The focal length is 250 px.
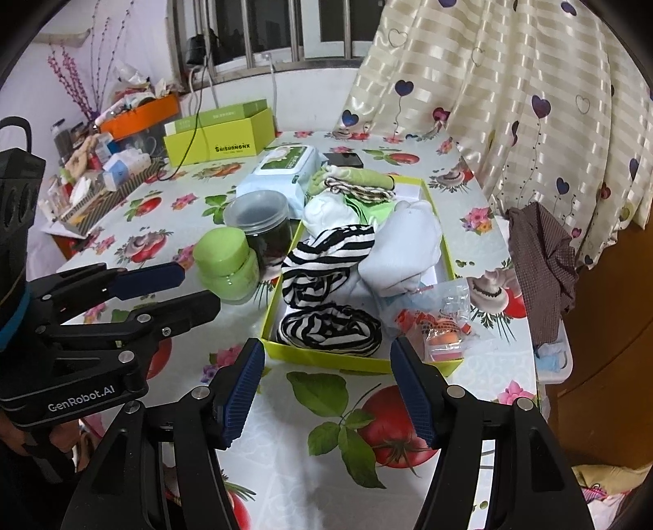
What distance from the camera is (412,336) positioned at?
0.537 ft

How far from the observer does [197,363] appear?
194 millimetres

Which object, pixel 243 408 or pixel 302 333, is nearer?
pixel 243 408

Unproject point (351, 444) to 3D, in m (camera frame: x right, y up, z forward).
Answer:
(0.018, -0.118, 0.149)

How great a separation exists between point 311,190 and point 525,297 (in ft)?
1.59

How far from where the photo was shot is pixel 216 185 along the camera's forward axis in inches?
16.71

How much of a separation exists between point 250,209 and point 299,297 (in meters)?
0.13

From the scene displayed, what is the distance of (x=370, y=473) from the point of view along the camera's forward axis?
133 millimetres

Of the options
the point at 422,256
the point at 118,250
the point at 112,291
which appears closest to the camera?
the point at 112,291

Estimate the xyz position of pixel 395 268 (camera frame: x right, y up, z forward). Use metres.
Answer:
(0.050, 0.006, 0.177)

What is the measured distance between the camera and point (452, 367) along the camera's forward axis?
0.16m

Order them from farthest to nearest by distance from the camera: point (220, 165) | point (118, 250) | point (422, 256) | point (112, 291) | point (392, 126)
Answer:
point (392, 126), point (220, 165), point (118, 250), point (422, 256), point (112, 291)

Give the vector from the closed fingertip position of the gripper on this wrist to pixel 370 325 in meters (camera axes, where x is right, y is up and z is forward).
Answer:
(0.032, 0.001, 0.052)

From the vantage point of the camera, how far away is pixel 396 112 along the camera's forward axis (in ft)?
1.65

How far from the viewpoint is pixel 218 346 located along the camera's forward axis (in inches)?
8.15

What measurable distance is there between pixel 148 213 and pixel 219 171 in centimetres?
17.9

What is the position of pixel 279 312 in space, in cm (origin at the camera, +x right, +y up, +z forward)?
(-3.9, -3.0, 20.9)

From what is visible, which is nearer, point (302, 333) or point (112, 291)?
point (112, 291)

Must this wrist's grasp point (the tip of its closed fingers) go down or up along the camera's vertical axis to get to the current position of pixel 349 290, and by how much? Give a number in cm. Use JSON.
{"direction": "up", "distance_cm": 2.5}

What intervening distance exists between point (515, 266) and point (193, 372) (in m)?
0.60

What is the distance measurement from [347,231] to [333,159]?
336 millimetres

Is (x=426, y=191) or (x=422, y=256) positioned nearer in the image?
(x=422, y=256)

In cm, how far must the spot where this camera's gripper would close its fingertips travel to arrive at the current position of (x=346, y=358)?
4.5

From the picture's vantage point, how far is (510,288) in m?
0.22

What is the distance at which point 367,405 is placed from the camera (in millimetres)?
169

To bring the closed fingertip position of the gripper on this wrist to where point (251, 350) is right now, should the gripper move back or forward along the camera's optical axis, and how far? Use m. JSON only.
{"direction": "back", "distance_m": 0.026}

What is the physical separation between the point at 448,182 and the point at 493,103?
33.1cm
